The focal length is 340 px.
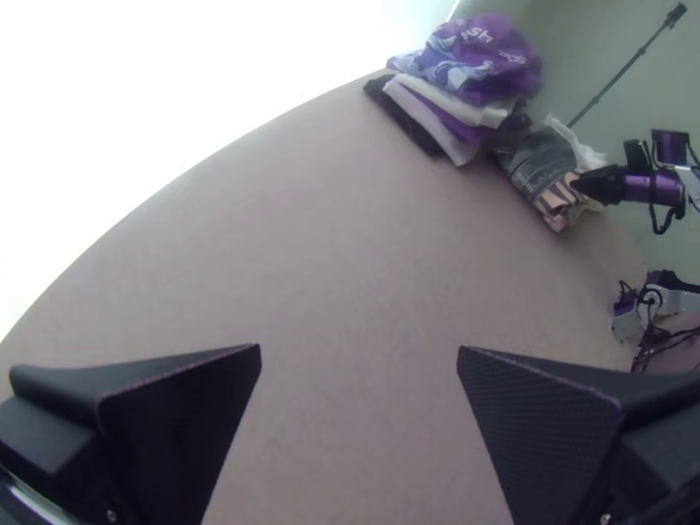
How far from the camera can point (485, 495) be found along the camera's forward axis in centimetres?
31.0

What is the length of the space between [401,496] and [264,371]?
20.1cm

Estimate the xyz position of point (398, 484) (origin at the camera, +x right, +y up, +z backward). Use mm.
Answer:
(50, -238, -300)

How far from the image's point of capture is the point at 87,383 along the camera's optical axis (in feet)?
0.15

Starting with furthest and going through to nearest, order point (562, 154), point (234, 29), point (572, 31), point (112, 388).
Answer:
point (572, 31) → point (562, 154) → point (234, 29) → point (112, 388)

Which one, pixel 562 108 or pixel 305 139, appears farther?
pixel 562 108

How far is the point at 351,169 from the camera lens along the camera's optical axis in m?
0.45

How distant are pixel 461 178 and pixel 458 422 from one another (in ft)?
1.18

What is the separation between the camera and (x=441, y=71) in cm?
41.4

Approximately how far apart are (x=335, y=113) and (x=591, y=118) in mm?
1175

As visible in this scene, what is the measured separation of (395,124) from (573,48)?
141.6cm

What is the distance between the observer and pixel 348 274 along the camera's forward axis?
385 mm

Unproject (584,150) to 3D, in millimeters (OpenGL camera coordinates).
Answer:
(482, 236, -540)

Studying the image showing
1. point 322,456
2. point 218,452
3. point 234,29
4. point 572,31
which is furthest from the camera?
point 572,31

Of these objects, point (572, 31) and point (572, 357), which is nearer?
point (572, 357)

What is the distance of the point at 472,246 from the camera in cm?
44.9

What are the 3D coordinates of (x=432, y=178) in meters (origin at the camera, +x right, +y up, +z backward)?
(0.123, 0.127, -0.483)

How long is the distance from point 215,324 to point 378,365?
17.9 centimetres

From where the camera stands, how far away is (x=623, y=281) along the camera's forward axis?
1.738ft

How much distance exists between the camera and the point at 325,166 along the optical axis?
0.44 metres

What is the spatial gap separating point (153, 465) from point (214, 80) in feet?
1.71

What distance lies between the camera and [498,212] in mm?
492

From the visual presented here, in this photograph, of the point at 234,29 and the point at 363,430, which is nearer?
the point at 363,430
